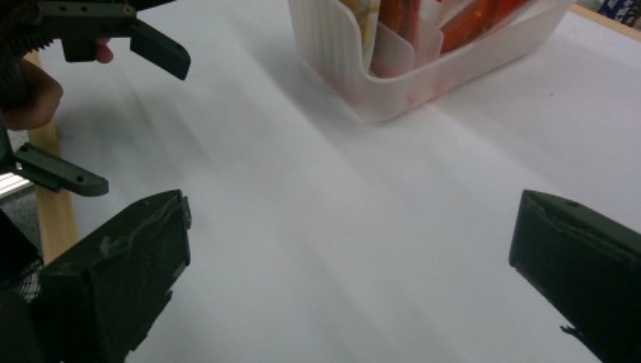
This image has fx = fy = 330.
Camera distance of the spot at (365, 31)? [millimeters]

222 mm

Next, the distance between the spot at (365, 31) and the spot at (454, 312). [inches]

7.3 in

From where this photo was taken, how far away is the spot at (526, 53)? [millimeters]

304 mm

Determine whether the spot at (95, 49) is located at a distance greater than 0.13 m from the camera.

Yes

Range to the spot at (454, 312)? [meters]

0.181 m

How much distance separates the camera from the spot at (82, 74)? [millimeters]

313 mm

